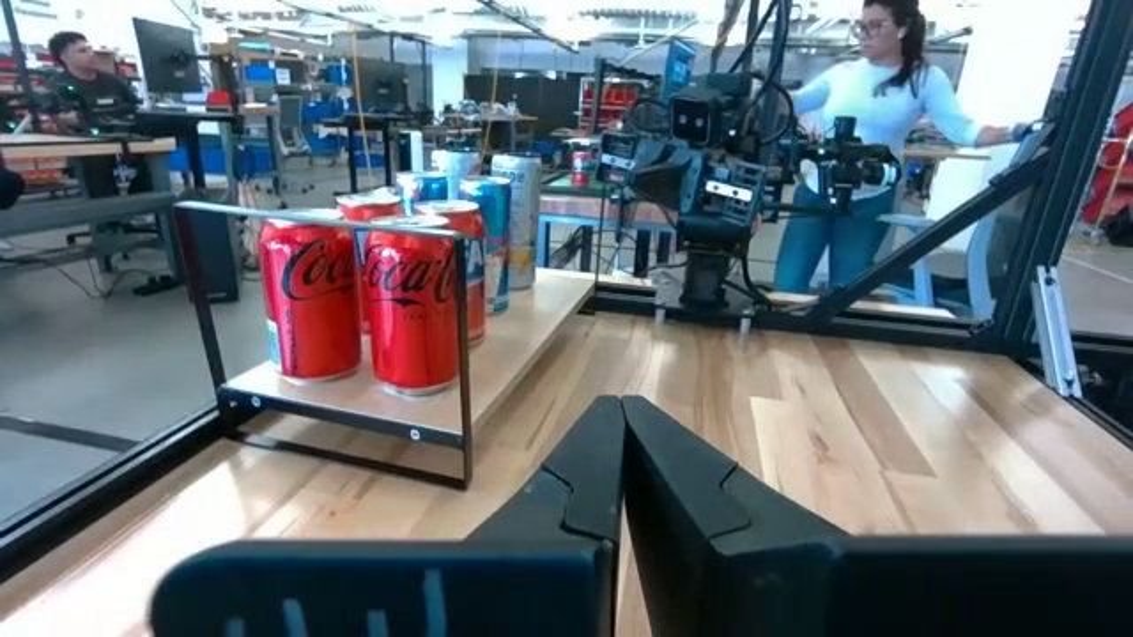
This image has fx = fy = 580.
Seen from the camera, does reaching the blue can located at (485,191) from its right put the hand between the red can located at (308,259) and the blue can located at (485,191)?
no
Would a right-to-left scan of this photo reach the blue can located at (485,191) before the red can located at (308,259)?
yes
